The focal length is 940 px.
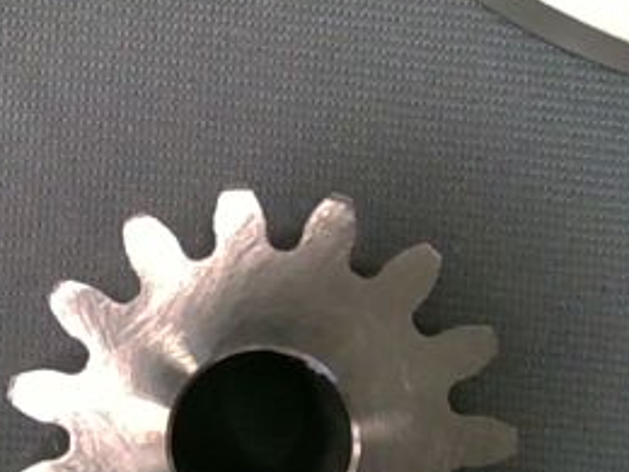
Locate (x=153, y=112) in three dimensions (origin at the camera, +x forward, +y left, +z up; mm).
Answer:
(98, 17, 13)

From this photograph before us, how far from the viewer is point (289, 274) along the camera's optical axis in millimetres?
75

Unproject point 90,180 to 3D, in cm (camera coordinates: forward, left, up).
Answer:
(9.7, 2.3, 0.6)

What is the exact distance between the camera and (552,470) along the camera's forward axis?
10.2 cm

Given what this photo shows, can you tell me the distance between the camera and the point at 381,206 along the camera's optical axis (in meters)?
0.10

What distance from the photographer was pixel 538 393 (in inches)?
4.04

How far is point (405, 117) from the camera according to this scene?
0.10 metres

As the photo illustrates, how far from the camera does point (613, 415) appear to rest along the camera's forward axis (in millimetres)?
104

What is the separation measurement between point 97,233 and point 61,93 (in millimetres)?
15

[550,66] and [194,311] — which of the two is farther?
[550,66]

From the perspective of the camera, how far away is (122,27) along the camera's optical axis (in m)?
0.10

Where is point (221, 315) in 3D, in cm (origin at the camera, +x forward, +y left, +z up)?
(7.4, 0.7, -0.6)

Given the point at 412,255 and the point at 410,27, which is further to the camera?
the point at 410,27

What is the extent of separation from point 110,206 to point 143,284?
25 millimetres

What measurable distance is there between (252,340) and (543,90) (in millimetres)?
48

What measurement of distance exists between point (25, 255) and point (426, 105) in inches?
1.78

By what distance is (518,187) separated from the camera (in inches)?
4.09

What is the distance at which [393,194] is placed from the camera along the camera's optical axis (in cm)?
10.2

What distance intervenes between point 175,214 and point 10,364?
0.02 metres
